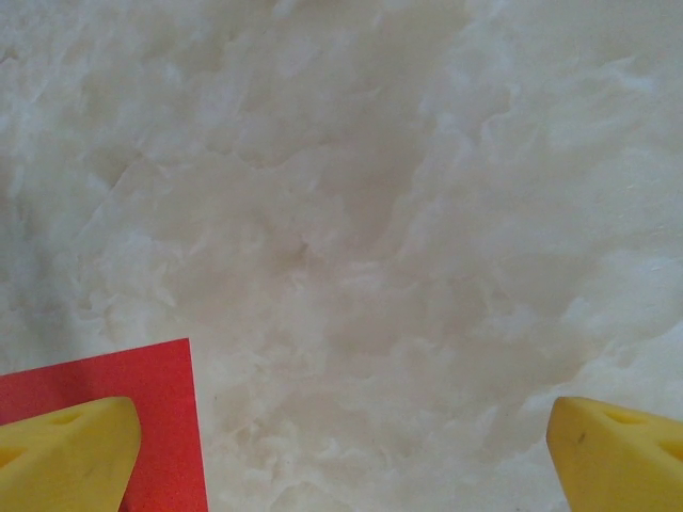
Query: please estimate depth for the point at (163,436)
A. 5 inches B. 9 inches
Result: B
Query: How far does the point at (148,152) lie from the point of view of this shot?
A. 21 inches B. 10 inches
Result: B
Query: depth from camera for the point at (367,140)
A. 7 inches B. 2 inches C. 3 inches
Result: A
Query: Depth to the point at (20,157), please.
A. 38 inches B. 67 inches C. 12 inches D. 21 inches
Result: C
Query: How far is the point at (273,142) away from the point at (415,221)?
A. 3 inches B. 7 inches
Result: A
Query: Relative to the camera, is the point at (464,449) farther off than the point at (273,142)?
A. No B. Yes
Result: A
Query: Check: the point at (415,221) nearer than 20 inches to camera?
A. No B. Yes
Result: B
